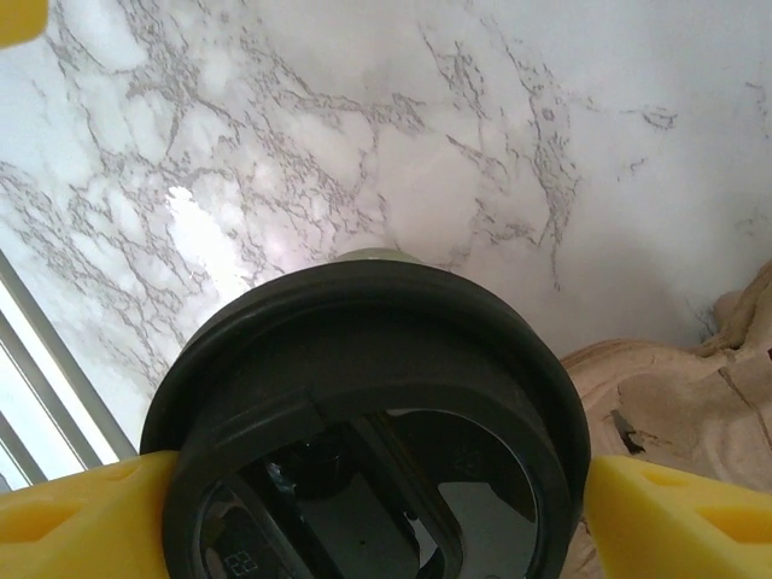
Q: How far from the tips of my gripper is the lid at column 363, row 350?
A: about 0.028 metres
